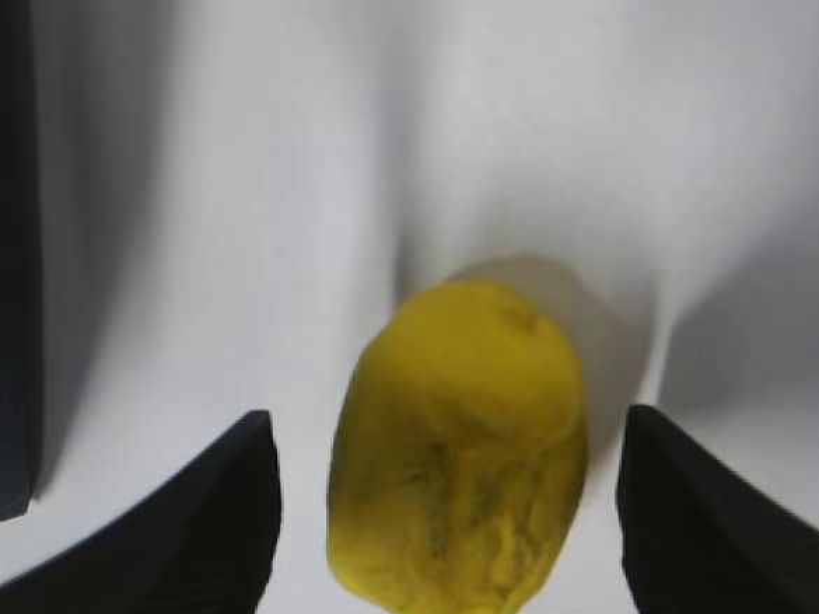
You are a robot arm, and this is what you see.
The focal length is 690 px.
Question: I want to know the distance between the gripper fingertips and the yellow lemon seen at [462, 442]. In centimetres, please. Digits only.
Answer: 2.8

